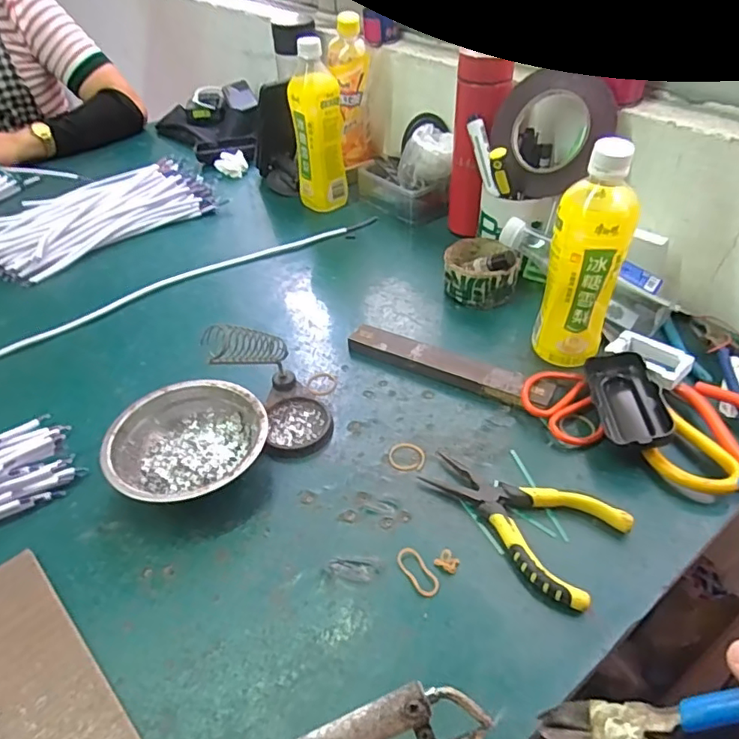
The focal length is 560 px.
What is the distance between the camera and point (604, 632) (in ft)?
1.178

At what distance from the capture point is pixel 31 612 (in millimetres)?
365

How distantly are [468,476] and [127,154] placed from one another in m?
0.920

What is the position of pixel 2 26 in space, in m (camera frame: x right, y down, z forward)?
(-0.603, -0.564, 0.914)

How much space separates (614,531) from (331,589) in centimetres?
21.1

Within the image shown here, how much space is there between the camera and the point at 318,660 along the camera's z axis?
35.0 centimetres

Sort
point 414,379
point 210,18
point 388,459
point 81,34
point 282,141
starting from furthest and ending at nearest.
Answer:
point 210,18 > point 81,34 > point 282,141 > point 414,379 > point 388,459

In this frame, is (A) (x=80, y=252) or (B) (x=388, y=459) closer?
(B) (x=388, y=459)

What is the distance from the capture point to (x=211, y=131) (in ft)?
3.283

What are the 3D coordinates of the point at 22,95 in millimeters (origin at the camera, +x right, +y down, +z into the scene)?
(-605, -478, 971)

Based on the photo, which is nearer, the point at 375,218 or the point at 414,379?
the point at 414,379

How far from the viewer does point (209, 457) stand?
454 mm

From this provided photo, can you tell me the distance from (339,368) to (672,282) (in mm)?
367

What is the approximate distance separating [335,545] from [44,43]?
1.036 metres

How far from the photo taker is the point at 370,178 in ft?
2.605

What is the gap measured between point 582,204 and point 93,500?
461 millimetres

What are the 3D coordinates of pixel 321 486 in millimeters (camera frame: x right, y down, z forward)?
(-39, 94, 449)

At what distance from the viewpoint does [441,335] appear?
58.7 cm

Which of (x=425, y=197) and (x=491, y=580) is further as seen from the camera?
(x=425, y=197)

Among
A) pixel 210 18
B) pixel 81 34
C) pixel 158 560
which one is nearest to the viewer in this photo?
pixel 158 560

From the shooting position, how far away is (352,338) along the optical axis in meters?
0.567

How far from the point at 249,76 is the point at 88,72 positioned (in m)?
0.281

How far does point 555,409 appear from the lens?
48.3 cm
